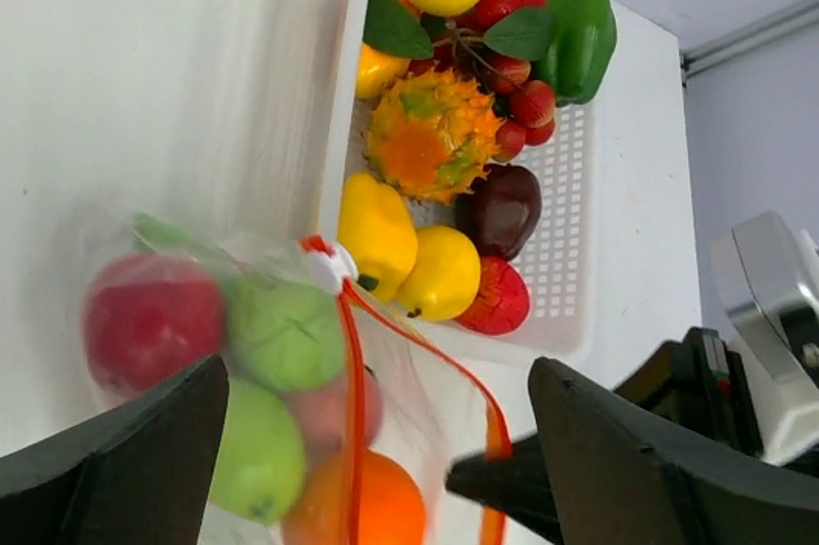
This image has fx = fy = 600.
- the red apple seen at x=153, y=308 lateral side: Left.
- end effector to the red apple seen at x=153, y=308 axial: 113 mm.
